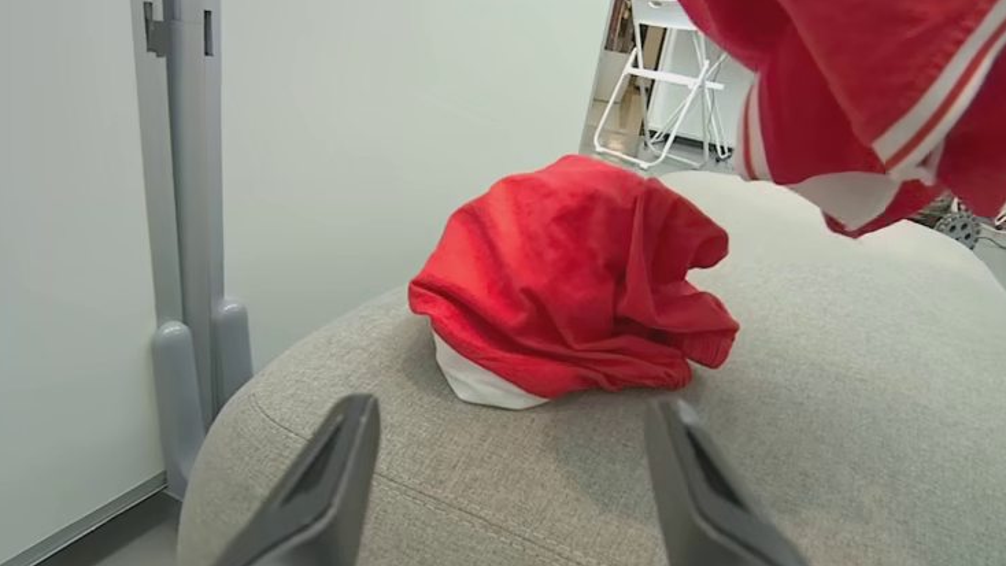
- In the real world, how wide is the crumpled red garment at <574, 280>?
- 16.3 centimeters
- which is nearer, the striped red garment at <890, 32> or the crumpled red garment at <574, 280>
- the striped red garment
